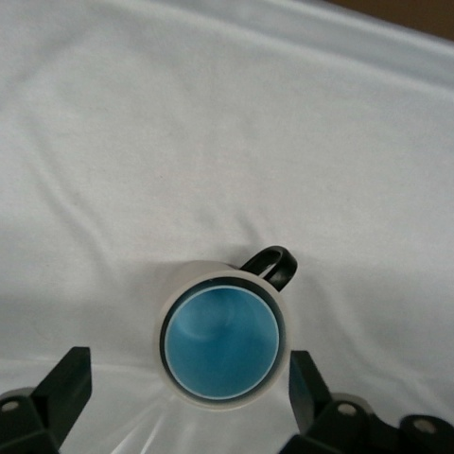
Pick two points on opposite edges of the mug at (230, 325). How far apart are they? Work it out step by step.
Physical size ≈ 8.3 cm
Edge pixels: (159, 319), (287, 331)
Apparent size = sqrt((287 - 159)^2 + (331 - 319)^2) = 129 px
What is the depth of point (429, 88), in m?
0.35
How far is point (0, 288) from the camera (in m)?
0.29
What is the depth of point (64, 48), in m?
0.29
